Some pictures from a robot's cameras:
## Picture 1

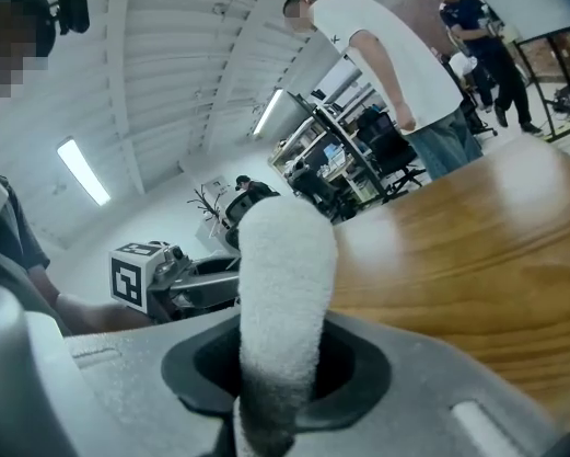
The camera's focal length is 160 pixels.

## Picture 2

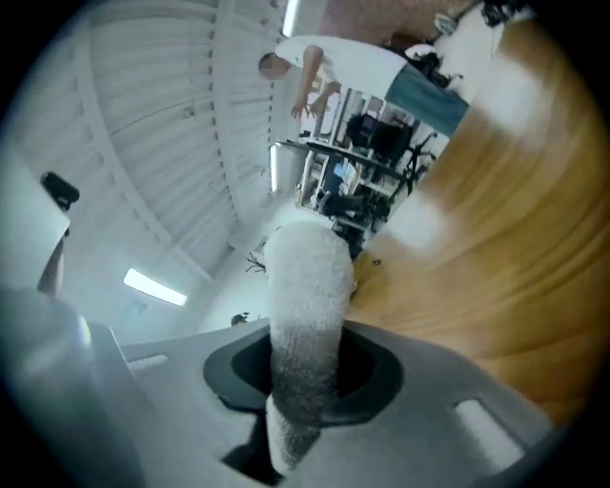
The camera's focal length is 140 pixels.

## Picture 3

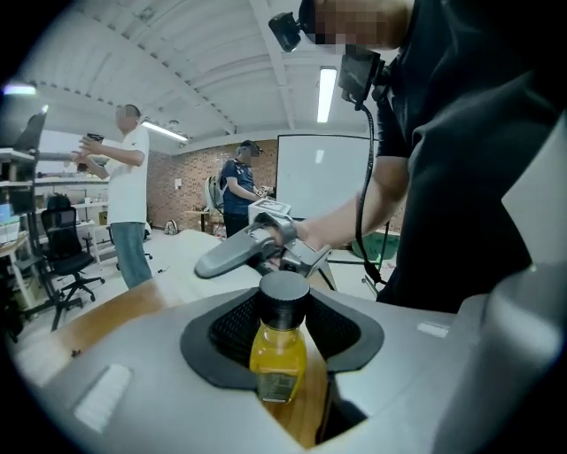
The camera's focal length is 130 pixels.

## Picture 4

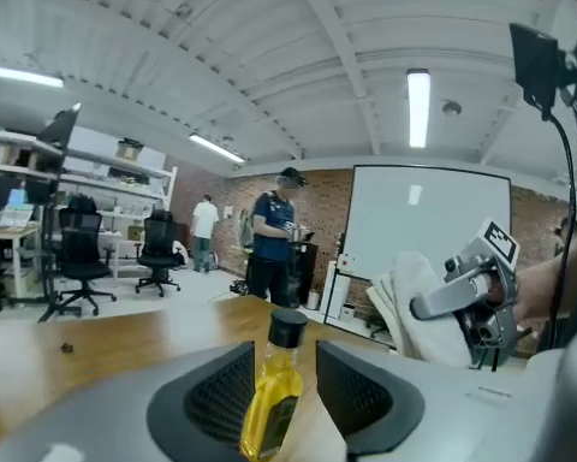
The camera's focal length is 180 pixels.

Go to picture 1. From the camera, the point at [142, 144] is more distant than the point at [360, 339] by 5.8 feet.
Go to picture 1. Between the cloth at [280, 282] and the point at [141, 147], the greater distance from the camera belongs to the point at [141, 147].
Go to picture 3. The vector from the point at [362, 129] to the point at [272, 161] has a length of 7.8 feet.
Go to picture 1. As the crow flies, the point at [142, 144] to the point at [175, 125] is 2.0 feet.
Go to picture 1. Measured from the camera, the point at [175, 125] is 6.8 feet away.
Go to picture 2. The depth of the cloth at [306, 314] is 0.2 feet.
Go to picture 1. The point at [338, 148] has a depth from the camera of 8.2 feet.
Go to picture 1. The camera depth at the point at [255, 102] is 9.8 feet.
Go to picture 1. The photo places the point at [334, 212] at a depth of 10.0 feet.
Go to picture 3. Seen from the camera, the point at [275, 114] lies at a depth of 8.3 feet.
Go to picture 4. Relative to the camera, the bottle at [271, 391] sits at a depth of 0.4 feet.
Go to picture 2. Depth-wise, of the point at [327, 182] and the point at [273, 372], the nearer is the point at [273, 372].
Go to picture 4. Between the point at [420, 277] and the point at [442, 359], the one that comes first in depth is the point at [442, 359].
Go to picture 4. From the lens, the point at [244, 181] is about 15.2 feet away.
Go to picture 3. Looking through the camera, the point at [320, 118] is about 6.4 feet away.
